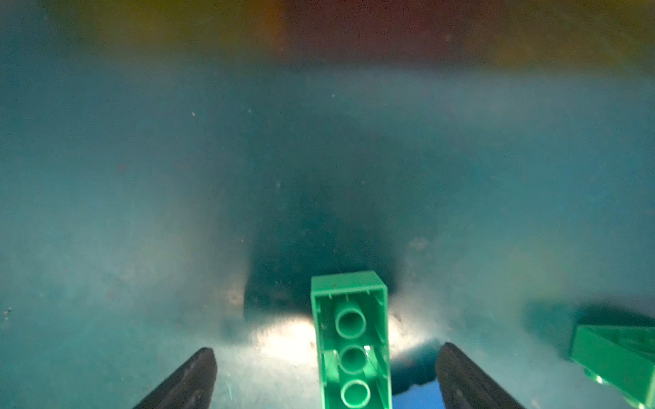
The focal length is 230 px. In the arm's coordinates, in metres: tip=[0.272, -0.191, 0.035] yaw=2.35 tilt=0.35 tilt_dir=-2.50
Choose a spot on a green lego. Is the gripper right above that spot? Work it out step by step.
Green lego: at (349, 297)
Where the gripper would land: (321, 336)
Offset right in the picture: about 0.013 m
Offset up in the picture: about 0.014 m
Picture right, in the arm's axes = (cos(yaw), sin(yaw)) = (cos(2.35), sin(2.35)) = (-0.703, 0.711)
Picture up, in the arm's axes = (-sin(yaw), cos(yaw)) = (-0.711, -0.703)
Move = offset right * picture right + offset up * picture up = 0.013 * (-0.703, 0.711) + 0.014 * (-0.711, -0.703) = (-0.019, -0.001) m
New position = tip + move = (0.272, -0.191) + (-0.019, -0.001) = (0.253, -0.192) m
Length of the move = sqrt((-0.019)^2 + (-0.001)^2) = 0.019 m
Lined up (within 0.02 m)? 0.019 < 0.02, so yes
